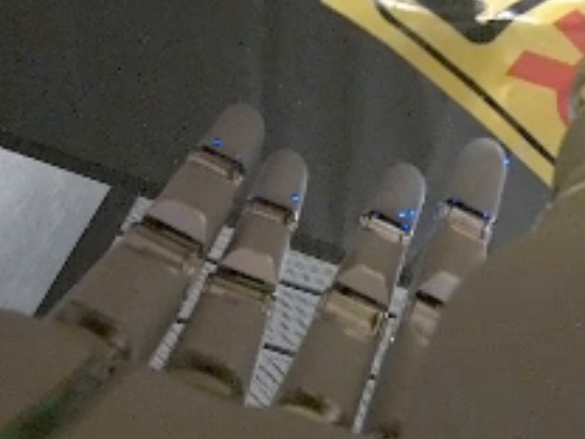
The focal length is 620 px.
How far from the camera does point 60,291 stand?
1.540 m

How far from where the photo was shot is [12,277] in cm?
135.7

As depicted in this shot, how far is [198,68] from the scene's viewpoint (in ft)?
2.409

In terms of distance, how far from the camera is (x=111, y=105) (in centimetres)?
81.3

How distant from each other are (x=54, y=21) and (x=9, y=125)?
201 mm

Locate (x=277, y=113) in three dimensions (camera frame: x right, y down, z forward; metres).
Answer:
(-0.014, -0.110, 0.735)

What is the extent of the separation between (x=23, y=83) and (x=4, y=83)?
0.031 metres

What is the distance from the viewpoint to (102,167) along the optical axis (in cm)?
89.5

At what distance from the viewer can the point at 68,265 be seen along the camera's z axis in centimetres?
159.2

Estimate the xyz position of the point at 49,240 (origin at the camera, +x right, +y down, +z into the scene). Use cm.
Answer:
(-54.5, 5.0, 148.5)

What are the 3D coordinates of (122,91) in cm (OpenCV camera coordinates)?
(-20.2, -14.1, 79.5)

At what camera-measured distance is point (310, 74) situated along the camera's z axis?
0.689 meters

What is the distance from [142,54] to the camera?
2.454 ft

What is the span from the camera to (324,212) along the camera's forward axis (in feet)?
2.662
